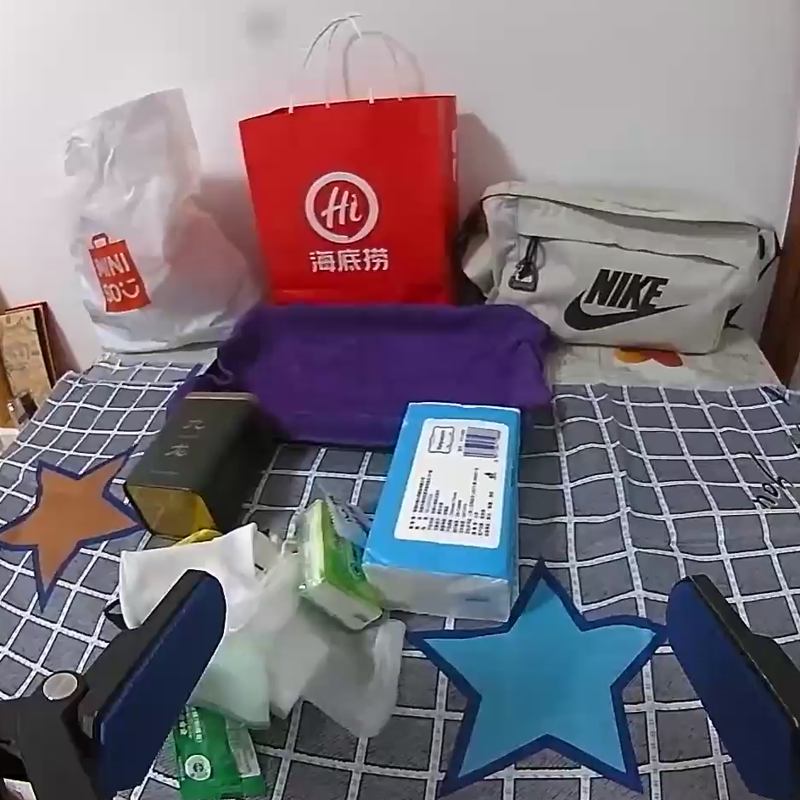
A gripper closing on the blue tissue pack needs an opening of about 3.6 inches.
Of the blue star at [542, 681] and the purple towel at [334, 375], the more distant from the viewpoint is the purple towel.
